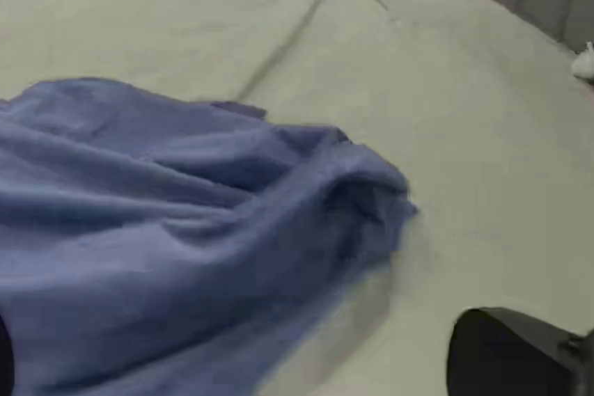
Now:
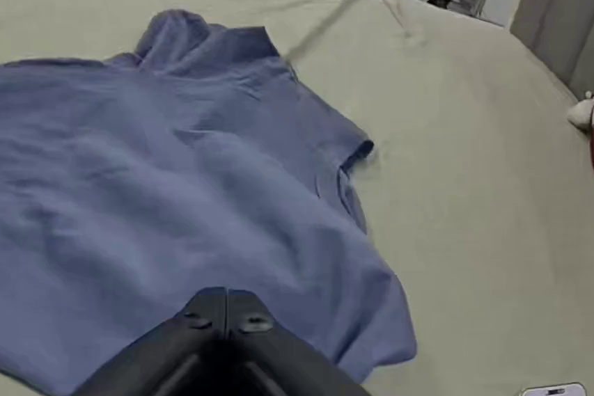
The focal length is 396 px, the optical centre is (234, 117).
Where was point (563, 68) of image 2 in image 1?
[553, 25]
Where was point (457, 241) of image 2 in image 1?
[516, 221]
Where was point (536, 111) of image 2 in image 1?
[542, 70]
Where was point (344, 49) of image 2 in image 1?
[334, 35]
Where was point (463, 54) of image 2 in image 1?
[454, 26]
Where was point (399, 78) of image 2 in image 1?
[400, 57]
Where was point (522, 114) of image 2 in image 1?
[531, 76]
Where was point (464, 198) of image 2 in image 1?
[507, 171]
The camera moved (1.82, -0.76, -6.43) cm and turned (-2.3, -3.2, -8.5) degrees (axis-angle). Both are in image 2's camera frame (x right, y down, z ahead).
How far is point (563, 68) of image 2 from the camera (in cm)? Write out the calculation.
In image 1: (553, 25)
Lens distortion: too large to triangulate
Depth ≈ 65.3 cm
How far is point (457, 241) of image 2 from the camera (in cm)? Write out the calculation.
In image 1: (516, 221)
Lens distortion: too large to triangulate
Depth ≈ 29.7 cm
